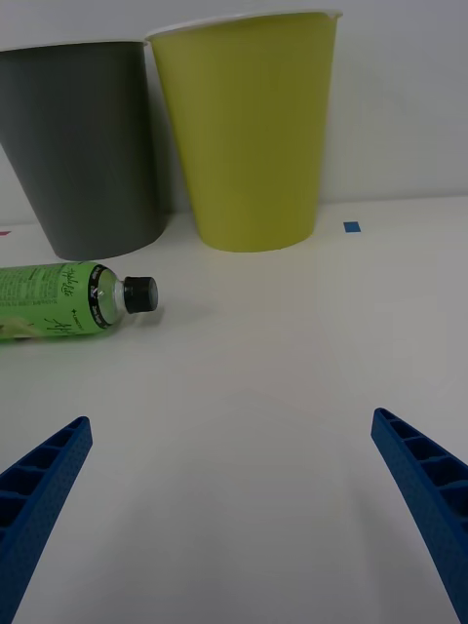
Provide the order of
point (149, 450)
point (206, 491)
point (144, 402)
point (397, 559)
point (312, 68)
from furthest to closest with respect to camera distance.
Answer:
point (312, 68) → point (144, 402) → point (149, 450) → point (206, 491) → point (397, 559)

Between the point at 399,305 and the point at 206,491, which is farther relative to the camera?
the point at 399,305

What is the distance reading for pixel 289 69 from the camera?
0.36 meters

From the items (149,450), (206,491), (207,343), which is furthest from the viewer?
(207,343)

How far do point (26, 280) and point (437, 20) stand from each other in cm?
54.6

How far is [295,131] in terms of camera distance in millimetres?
396

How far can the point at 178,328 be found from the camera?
0.34 meters

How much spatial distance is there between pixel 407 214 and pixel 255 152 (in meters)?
0.25

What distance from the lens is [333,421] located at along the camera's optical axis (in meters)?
0.24

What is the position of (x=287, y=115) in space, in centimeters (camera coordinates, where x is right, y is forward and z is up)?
(5.5, 38.2, 19.9)

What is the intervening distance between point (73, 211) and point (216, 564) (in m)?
0.41

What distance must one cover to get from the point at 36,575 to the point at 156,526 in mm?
57

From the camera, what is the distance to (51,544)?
7.47 inches

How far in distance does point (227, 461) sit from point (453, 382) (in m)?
0.16

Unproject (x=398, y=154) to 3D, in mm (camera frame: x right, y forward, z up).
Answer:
(237, 544, 227)

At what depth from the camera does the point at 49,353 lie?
0.33m

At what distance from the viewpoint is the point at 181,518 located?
0.20 meters

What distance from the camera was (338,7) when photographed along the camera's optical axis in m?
0.45

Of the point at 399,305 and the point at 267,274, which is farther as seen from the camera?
the point at 267,274

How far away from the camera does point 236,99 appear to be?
36.6 centimetres

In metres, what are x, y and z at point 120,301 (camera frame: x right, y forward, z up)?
(-0.095, 0.325, 0.009)

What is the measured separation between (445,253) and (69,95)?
16.74 inches

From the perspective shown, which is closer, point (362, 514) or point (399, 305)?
point (362, 514)
